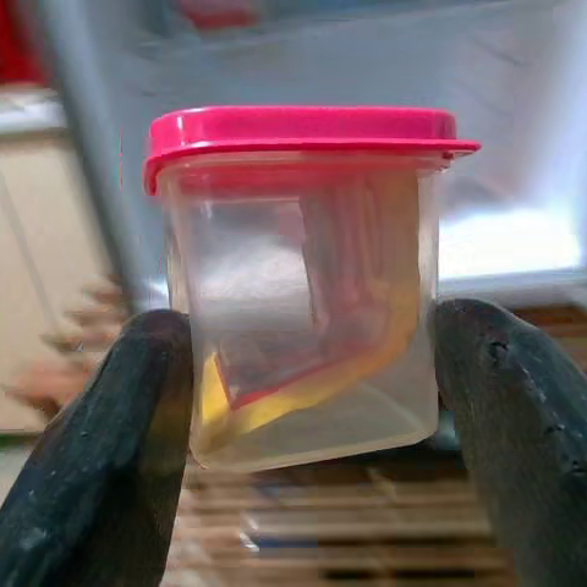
the container at (310,318), width
In metres, please. Answer: 0.06 m
How far is the container at (310,318) from where the picture was taken in metres? Answer: 0.10 m
